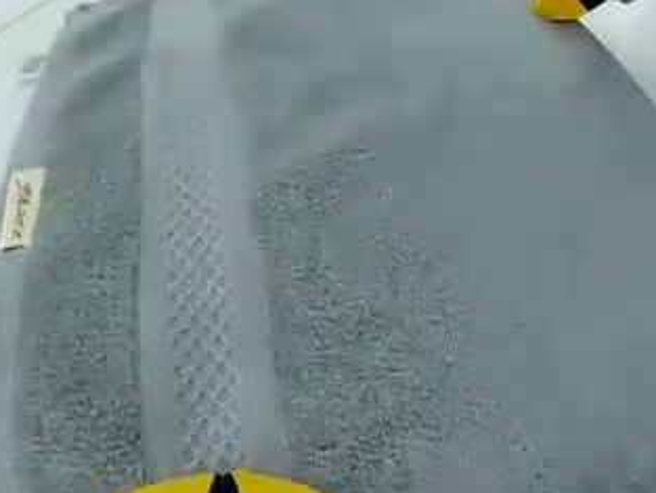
The distance from the camera to the spot at pixel (80, 177) comes out to 6.5 inches.
Checking the small label near (22, 210) against the spot at pixel (82, 82), the one with less depth is the small label near (22, 210).
The Euclidean distance from the small label near (22, 210) to the grey towel near (426, 246) measures 6.5 inches.
Looking through the camera, the grey towel near (426, 246) is about 6.0 inches away.
A straight line from the spot at pixel (501, 254) to the spot at pixel (416, 391) would be 2.3 inches long.
The z-distance from the camera to the spot at pixel (447, 246) is 6.0 inches.
